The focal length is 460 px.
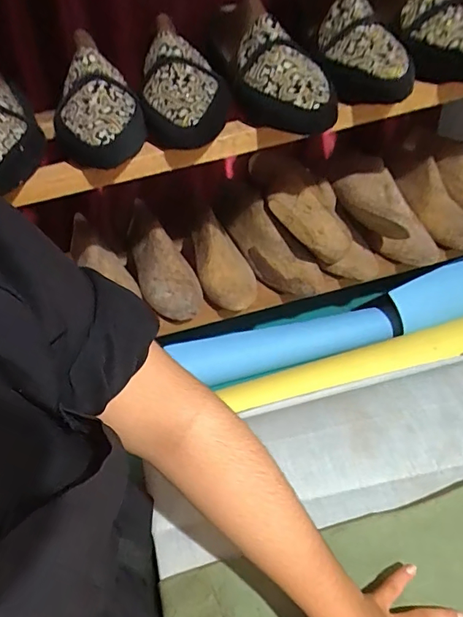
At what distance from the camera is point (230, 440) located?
1.033ft

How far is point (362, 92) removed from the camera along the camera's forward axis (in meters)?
0.449

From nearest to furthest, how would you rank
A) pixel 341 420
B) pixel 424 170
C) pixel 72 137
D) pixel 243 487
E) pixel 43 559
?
pixel 43 559 → pixel 243 487 → pixel 72 137 → pixel 341 420 → pixel 424 170

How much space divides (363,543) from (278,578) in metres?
0.163

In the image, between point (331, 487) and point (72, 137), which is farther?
point (331, 487)

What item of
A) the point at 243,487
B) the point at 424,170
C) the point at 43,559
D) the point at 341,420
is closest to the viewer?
the point at 43,559

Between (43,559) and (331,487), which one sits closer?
(43,559)

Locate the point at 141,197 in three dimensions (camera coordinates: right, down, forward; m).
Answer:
(-0.136, -0.166, 0.701)

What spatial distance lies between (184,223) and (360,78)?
33.0cm

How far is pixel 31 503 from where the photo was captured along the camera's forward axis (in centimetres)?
18.9

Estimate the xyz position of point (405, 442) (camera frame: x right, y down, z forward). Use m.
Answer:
(0.199, 0.154, 0.536)

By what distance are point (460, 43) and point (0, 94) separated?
433 millimetres

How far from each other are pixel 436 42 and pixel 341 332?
42.7 centimetres

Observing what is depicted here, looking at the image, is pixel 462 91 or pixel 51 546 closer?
pixel 51 546

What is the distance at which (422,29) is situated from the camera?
482mm

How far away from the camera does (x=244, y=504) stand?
0.312 m

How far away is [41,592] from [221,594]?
0.914 ft

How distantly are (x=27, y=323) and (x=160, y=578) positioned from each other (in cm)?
34.9

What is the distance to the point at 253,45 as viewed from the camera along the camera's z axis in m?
0.449

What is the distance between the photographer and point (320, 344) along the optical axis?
30.69 inches

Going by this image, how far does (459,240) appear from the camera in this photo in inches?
26.33

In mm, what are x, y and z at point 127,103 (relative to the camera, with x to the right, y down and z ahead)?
(-95, -187, 427)

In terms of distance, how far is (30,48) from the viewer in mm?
652
